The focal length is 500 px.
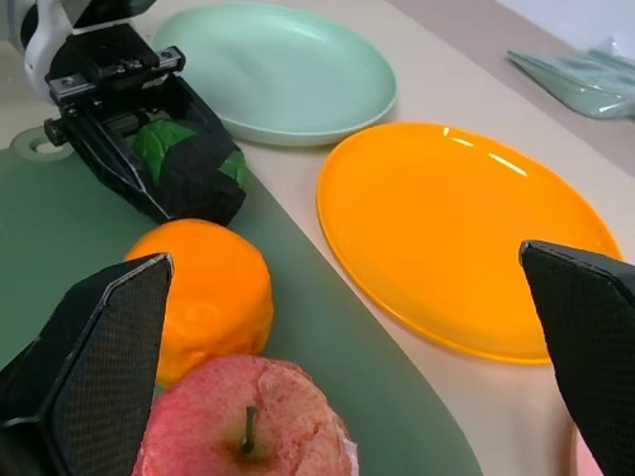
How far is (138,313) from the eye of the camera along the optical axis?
8.1 centimetres

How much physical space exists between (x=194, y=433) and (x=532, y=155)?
1.248 ft

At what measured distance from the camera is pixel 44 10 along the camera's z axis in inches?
8.98

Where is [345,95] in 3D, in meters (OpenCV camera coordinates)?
(0.023, -0.119, 0.420)

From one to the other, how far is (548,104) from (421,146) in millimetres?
205

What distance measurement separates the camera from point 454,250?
1.061 feet

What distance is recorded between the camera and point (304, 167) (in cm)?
34.7

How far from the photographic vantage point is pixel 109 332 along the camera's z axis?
69mm

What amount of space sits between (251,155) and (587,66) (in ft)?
1.40

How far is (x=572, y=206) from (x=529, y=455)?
191 mm

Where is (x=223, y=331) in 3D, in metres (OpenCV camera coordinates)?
(-0.036, 0.035, 0.189)

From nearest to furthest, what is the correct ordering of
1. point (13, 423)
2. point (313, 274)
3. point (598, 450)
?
point (13, 423)
point (598, 450)
point (313, 274)

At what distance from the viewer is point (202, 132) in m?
0.25

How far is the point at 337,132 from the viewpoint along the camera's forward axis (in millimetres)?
354

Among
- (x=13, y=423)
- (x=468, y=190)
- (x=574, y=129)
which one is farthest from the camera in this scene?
(x=574, y=129)

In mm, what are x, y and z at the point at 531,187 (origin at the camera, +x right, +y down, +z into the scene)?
(156, -37, 372)

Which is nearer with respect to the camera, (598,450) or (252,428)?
(598,450)

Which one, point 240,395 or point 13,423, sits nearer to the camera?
point 13,423

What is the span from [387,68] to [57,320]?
16.44 inches

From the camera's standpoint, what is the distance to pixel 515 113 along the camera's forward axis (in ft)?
1.56

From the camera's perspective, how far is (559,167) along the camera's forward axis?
42.5cm

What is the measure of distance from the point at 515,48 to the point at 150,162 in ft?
1.63

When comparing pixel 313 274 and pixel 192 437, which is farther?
pixel 313 274
